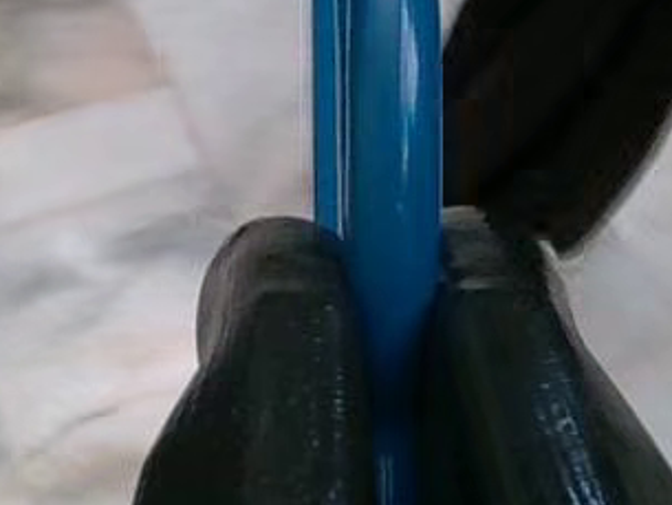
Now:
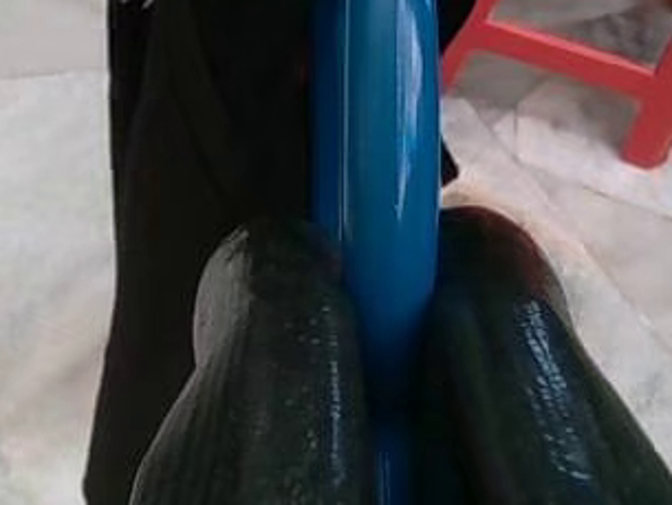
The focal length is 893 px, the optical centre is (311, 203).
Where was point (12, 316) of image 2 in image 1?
[247, 133]
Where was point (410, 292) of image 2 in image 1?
on the gripper
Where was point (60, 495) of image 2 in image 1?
hidden
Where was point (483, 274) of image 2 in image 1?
on the gripper
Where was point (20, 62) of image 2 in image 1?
out of view
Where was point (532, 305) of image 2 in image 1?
on the gripper
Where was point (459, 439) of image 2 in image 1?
on the gripper
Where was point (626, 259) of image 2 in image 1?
out of view
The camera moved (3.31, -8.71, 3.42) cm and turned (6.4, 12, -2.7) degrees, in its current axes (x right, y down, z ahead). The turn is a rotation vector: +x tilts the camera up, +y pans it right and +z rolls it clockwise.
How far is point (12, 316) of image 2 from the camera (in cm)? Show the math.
In image 1: (247, 133)
Lens distortion: small
Corrected for the turn = (247, 133) rotated by (-6.4, -12, 2.7) degrees = (55, 225)
Shift in y = 225 − 316 = -91 px
Pixels from centre = 225 − 203 = 22 px
Depth = (focal length × move down − pixels from centre × move ahead) / shift = (893 × (-8.71) − 22 × 3.42) / (-91) = (-7778.03 − 75.24) / (-91) = -7853.27 / (-91) = 86.3 cm
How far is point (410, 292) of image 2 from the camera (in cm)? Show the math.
In image 1: it moves with the camera, so can't triangulate
Estimated depth ≈ 7.9 cm
